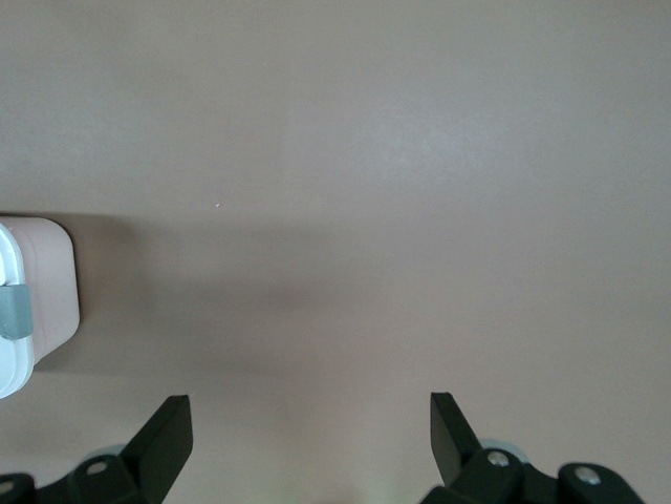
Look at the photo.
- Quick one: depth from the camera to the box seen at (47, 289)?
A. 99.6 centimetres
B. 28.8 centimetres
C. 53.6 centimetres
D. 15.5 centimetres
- C
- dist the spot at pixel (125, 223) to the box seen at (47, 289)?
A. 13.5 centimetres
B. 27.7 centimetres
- A
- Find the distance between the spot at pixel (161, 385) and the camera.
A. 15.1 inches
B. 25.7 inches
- B
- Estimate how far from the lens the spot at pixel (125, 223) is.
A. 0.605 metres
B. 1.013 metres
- A
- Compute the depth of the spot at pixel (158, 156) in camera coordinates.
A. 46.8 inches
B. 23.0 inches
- B
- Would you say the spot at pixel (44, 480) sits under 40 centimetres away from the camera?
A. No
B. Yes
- A
